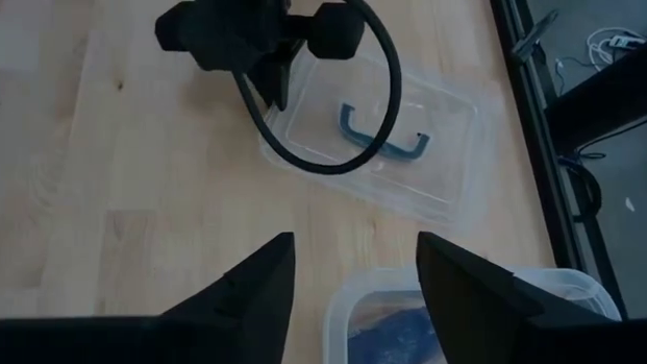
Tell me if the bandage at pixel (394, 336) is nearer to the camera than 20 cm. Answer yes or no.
No
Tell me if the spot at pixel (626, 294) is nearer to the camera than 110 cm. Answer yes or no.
No
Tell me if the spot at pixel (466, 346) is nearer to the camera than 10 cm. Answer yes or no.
Yes
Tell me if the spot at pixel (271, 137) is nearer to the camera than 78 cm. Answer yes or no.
Yes
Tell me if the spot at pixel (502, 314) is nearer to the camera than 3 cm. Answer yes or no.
No
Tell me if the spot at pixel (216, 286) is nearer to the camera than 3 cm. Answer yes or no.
No
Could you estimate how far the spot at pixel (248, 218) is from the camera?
Its depth is about 33.7 cm.
